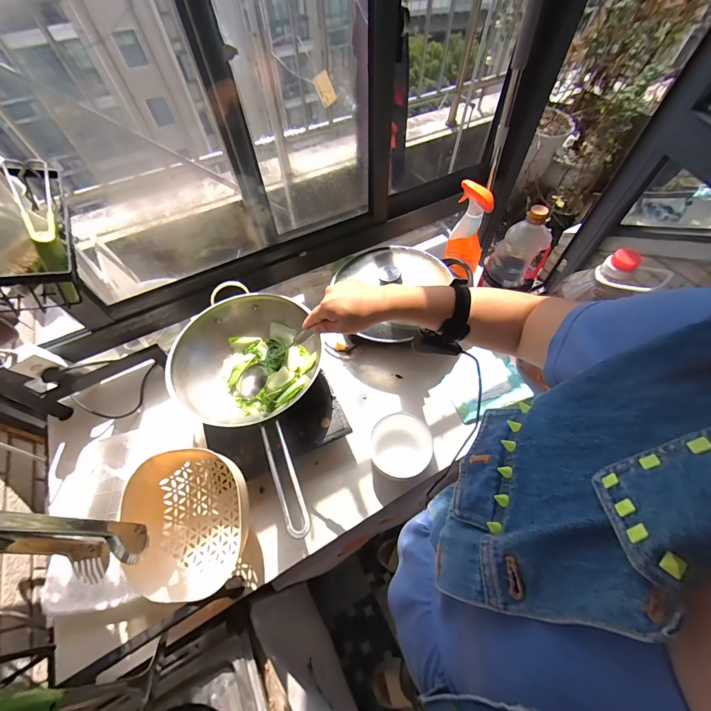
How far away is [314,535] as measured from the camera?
0.593 metres

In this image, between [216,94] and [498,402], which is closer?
[216,94]

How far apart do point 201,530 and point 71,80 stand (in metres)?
1.789

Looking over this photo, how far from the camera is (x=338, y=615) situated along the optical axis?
1.106m

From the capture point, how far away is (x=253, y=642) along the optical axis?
53.9 centimetres

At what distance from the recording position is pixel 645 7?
56.37 inches

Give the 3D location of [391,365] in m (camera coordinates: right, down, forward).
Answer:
(0.090, 0.024, 0.789)

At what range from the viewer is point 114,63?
1.307 metres

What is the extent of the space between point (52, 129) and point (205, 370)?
1598 millimetres

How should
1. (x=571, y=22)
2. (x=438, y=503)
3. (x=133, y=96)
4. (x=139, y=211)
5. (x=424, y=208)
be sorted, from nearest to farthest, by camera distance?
(x=438, y=503)
(x=571, y=22)
(x=424, y=208)
(x=133, y=96)
(x=139, y=211)

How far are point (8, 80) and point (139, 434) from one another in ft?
5.183

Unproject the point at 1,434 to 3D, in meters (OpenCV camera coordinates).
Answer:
(-0.811, 0.182, 0.726)

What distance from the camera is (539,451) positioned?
0.234 meters

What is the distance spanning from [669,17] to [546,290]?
1295 millimetres

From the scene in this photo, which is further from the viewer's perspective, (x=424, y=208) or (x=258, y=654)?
(x=424, y=208)

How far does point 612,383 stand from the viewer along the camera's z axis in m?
0.214

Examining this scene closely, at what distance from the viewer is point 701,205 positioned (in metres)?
1.242

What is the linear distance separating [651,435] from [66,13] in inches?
80.01

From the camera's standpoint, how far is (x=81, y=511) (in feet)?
1.994

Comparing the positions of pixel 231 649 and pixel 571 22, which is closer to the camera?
pixel 231 649

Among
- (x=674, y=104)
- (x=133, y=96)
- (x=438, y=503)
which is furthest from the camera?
(x=133, y=96)

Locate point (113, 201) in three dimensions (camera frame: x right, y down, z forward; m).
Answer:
(-1.285, -0.821, 1.685)

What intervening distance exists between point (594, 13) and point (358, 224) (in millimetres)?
2002
